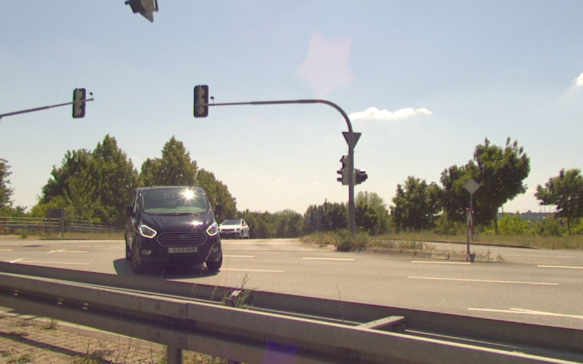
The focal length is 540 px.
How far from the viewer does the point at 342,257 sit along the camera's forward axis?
15.9m

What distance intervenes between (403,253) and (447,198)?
155ft

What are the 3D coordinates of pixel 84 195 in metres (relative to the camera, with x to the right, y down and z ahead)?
(-15.31, 1.00, 38.59)

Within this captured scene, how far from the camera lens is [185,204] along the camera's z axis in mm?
13887

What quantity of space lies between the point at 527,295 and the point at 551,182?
46428mm

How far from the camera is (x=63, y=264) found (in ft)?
44.8

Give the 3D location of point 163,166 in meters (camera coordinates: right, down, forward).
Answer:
(-10.55, -1.27, 43.75)

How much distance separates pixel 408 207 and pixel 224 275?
61384 millimetres

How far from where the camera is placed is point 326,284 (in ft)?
33.3

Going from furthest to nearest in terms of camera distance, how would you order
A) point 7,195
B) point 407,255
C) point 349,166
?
point 7,195 → point 349,166 → point 407,255

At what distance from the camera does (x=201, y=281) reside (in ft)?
34.0

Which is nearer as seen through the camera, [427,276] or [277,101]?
[427,276]

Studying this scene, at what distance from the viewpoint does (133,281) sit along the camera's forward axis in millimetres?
10429

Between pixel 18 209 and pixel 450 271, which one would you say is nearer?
pixel 450 271

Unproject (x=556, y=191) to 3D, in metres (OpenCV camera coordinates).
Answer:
(23.23, 0.89, 50.17)

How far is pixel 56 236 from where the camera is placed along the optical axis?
29.5 meters

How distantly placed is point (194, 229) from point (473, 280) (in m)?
5.89

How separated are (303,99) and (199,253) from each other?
1077 cm

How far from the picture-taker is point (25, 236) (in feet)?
87.6

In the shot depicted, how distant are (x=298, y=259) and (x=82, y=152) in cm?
3235

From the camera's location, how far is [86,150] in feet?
139

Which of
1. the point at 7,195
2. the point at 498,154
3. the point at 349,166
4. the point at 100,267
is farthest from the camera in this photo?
the point at 498,154
